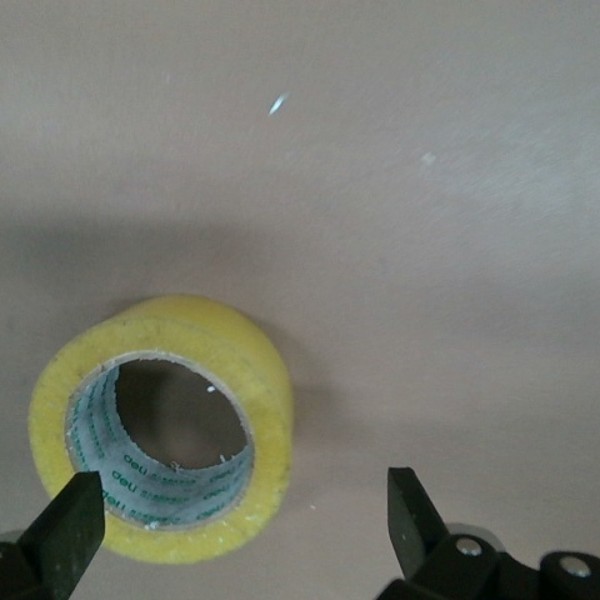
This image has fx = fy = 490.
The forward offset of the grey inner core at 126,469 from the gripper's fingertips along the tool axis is 5.7 cm.
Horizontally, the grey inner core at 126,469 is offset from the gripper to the left.
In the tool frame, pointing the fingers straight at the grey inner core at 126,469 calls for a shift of 5.9 cm left and 2.4 cm down.
